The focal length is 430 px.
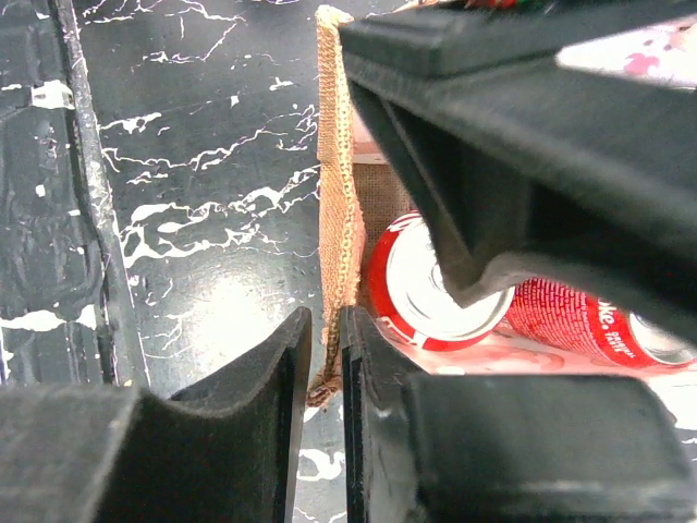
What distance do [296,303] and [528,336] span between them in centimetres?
14.5

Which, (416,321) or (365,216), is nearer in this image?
(416,321)

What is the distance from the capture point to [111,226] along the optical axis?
291mm

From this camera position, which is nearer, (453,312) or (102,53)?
(453,312)

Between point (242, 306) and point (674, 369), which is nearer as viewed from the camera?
point (674, 369)

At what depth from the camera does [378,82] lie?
82 millimetres

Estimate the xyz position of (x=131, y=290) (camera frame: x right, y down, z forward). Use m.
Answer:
(-0.146, 0.017, 0.285)

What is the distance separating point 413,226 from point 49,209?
25.9cm

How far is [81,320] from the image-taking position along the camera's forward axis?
0.28 meters

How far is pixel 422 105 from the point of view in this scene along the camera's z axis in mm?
67

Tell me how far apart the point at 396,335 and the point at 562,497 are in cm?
15.5

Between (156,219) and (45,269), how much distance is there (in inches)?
3.21

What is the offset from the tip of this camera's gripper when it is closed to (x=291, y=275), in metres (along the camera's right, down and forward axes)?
(-0.031, -0.010, 0.140)

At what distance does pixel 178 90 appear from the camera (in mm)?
300

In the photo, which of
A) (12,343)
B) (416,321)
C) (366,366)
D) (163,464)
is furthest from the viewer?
(12,343)

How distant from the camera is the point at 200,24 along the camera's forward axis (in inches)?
12.04

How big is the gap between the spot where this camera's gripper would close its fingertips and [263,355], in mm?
55

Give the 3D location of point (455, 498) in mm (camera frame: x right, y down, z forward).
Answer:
(7, 16, 30)

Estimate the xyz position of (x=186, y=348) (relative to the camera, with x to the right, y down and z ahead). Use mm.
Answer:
(-107, 55, 282)

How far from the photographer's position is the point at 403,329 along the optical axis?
0.588 ft

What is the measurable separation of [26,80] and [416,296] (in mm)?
320

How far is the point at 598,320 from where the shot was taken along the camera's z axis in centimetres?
17.9

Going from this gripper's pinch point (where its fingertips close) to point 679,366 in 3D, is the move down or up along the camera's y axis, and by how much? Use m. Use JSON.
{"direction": "down", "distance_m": 0.025}

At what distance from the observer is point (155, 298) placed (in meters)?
0.28

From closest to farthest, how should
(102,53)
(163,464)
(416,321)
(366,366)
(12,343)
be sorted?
(163,464)
(366,366)
(416,321)
(12,343)
(102,53)

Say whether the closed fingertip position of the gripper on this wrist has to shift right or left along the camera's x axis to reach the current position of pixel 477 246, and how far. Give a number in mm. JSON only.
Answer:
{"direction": "right", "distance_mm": 38}

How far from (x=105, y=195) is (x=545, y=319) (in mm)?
287
